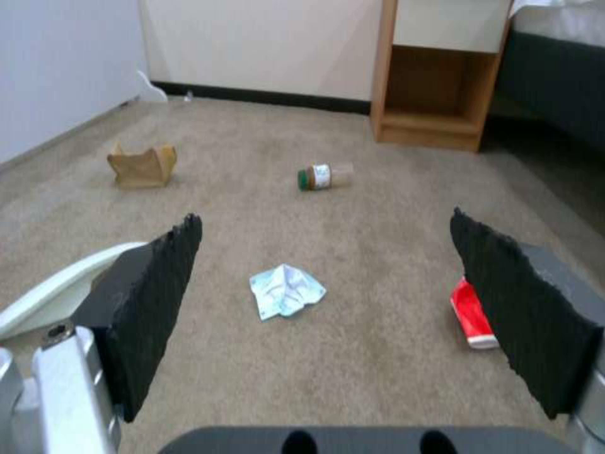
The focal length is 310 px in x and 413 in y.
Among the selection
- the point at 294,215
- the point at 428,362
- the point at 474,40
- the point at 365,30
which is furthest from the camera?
the point at 365,30

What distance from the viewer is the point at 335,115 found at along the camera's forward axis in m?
1.453

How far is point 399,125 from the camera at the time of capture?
47.41 inches

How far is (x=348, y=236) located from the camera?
747 millimetres

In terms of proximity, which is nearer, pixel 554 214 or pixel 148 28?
pixel 554 214

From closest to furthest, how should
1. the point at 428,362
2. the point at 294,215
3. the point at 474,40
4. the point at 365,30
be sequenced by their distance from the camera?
the point at 428,362, the point at 294,215, the point at 474,40, the point at 365,30

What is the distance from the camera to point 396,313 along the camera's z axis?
57.6cm

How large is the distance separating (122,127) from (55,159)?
11.26 inches

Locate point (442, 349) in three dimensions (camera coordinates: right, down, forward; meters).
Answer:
(0.237, 0.155, 0.522)

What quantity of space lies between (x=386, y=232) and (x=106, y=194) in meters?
0.750

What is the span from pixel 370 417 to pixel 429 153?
36.66 inches

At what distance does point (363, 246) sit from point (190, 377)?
0.431 metres

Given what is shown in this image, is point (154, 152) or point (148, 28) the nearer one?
point (154, 152)

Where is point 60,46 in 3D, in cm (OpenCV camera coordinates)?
(-82.4, -46.3, 103.6)

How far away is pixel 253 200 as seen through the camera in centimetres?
84.7

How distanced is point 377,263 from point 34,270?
70.0 centimetres

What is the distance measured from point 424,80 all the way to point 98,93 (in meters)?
1.381

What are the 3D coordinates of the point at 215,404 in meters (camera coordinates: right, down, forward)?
(-0.125, 0.188, 0.434)

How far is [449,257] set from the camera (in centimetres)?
71.0

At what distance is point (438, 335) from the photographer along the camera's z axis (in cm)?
54.4

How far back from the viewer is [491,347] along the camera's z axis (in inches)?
20.61

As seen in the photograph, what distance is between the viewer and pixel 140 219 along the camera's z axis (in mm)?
752

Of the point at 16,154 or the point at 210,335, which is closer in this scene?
the point at 210,335
